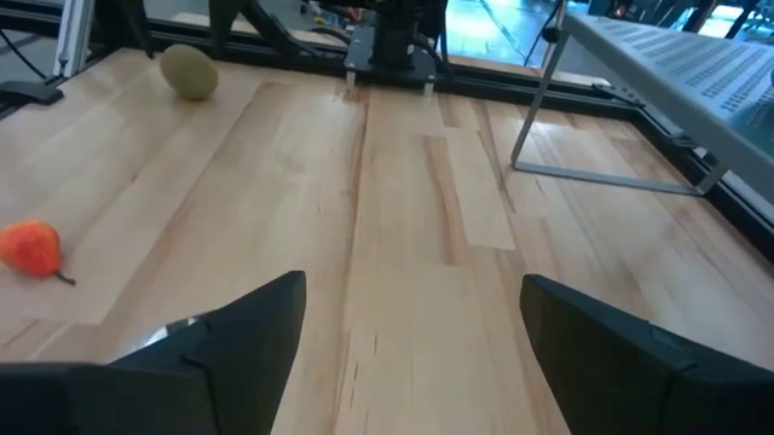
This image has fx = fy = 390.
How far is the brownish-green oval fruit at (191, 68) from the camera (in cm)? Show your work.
Physical size ≈ 4.9 cm
Edge pixels: (172, 87), (205, 55)
Size in the image = sqrt((205 - 172)^2 + (87 - 55)^2) = 46 px
Depth = focal length * physical size / size in the image = 390 * 4.9 / 46 = 41.5 cm
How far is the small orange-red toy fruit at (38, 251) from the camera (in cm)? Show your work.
Physical size ≈ 3.2 cm
Edge pixels: (33, 275), (46, 223)
Size in the image = sqrt((46 - 33)^2 + (275 - 223)^2) = 54 px
Depth = focal length * physical size / size in the image = 390 * 3.2 / 54 = 23.1 cm
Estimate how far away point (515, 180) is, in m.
0.408
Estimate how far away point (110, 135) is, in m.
0.367
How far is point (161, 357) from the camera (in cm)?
6.1
